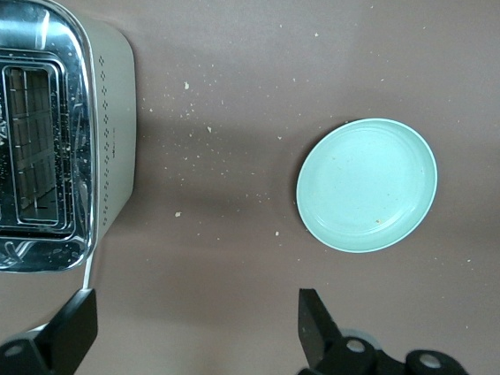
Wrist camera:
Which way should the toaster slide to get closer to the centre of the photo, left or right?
right
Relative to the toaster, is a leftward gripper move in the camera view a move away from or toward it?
toward
